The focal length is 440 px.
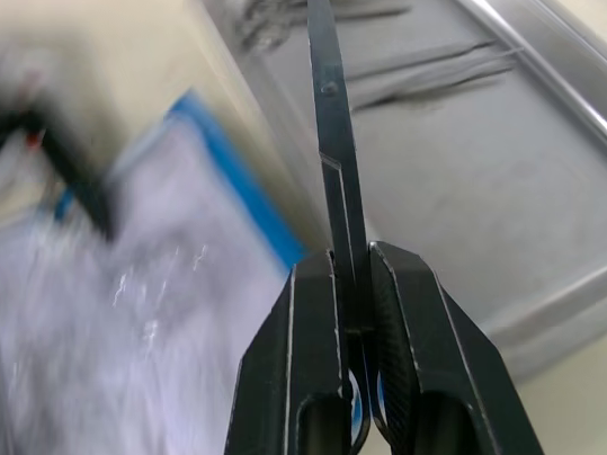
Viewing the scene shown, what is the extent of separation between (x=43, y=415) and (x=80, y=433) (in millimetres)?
16

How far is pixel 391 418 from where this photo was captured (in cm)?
6.6

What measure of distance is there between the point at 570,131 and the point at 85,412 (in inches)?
10.91

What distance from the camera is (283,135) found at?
0.759 feet

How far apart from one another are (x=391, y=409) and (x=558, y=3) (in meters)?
0.303

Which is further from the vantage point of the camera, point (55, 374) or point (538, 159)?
point (538, 159)

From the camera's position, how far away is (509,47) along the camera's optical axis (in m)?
0.282

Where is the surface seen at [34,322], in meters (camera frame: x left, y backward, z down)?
(0.109, -0.178, 0.039)

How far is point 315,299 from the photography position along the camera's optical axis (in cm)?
7.2

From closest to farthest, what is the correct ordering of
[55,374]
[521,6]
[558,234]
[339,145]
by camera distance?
[339,145]
[55,374]
[558,234]
[521,6]

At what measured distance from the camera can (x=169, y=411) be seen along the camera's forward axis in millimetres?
165

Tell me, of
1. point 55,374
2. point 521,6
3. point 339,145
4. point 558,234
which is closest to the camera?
point 339,145

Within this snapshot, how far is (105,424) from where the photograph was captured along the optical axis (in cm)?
16.2

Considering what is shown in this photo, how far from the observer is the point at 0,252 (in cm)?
19.2

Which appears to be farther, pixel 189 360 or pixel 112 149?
pixel 112 149

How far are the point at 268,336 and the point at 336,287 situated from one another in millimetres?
15

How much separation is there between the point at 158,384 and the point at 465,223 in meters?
0.155

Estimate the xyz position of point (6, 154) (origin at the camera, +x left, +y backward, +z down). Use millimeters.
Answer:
(146, -216, -36)

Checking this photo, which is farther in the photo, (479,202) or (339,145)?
(479,202)

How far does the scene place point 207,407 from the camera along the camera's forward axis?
0.165 metres

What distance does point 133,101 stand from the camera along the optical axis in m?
0.240

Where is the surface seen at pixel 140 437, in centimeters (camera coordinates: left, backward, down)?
(6.0, -16.1, 7.7)
